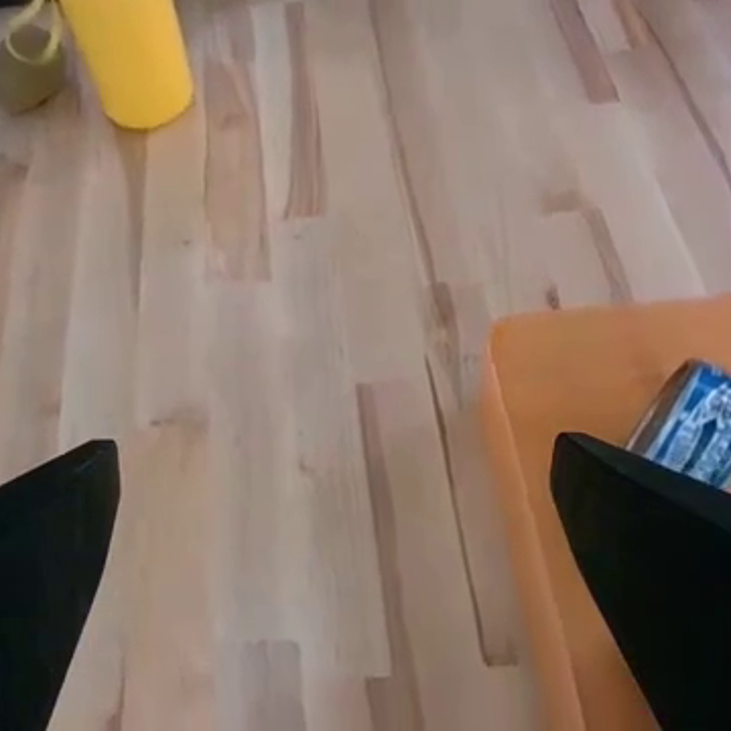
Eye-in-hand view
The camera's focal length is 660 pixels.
Question: Left or right: which direction should I push the bottle at (130, 51) to close its gap with the photo's centre line?
Answer: Right

Question: If this photo were flipped horizontally, would the bottle at (130, 51) appear on the right or left side of the gripper?
Answer: Right

Question: If a pan meant to centre the orange tray at (595, 366) went the wrong way, which edge of the view would the orange tray at (595, 366) drift toward, right or left?
Answer: Right

